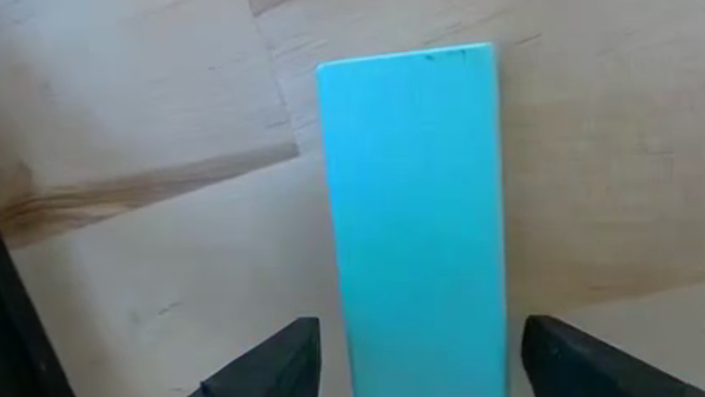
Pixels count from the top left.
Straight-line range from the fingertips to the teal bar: 26 millimeters.
